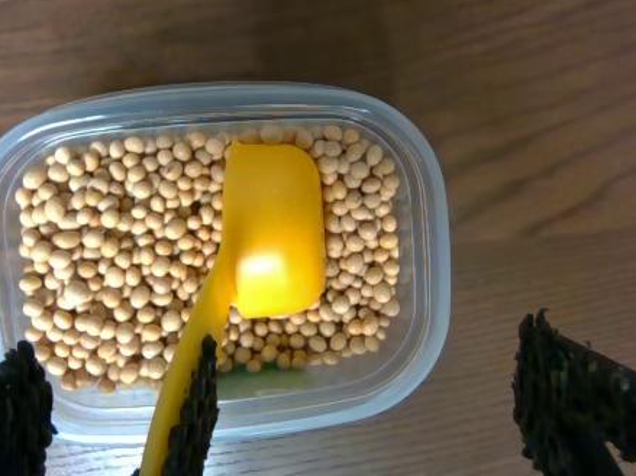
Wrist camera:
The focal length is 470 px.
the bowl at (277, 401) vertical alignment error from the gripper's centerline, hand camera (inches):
down by 2.3
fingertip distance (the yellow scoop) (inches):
2.3
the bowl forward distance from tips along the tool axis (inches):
2.0
